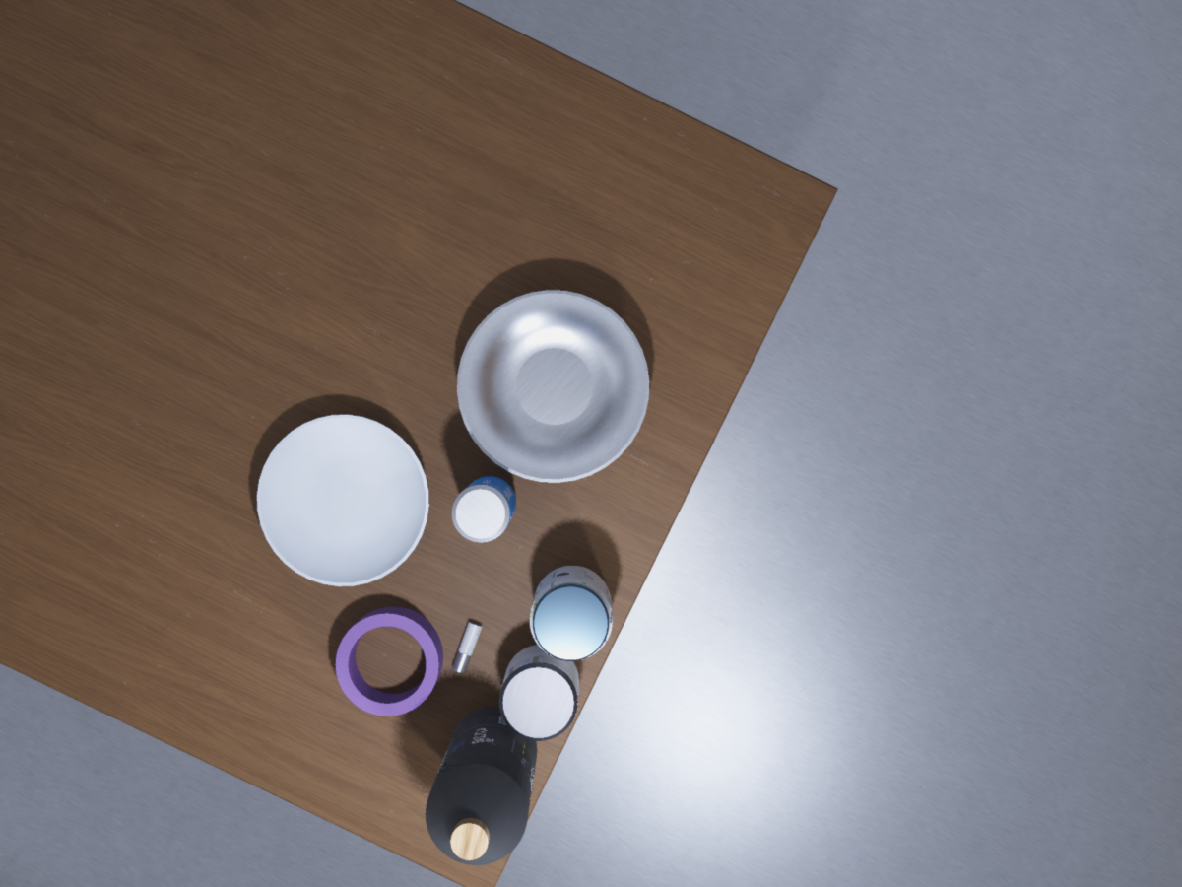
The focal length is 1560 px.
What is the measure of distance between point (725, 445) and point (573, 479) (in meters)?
0.918

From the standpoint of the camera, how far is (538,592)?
1470mm

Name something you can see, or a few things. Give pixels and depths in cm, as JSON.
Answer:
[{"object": "jar", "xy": [571, 613], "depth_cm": 143.1}, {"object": "battery", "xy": [467, 647], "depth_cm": 154.9}]

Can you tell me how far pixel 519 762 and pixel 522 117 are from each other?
2.050 feet

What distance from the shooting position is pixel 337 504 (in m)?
1.554

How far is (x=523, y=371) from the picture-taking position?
154.8 cm

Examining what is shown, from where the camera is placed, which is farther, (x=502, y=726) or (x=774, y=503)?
(x=774, y=503)

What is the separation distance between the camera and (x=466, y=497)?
142.3cm

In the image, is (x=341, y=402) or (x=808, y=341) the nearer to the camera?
(x=341, y=402)

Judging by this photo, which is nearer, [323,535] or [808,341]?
[323,535]

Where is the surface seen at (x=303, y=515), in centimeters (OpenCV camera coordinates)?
(-28.6, 7.2, 155.3)

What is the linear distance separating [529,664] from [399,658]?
172 mm

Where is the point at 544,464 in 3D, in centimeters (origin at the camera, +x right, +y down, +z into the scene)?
(-4.6, 2.1, 153.3)

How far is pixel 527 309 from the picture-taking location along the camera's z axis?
1524 mm

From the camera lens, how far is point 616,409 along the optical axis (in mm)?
1540

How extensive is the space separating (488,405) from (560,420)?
0.074 metres

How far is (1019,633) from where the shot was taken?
2412 mm

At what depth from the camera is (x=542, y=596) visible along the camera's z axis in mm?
1438
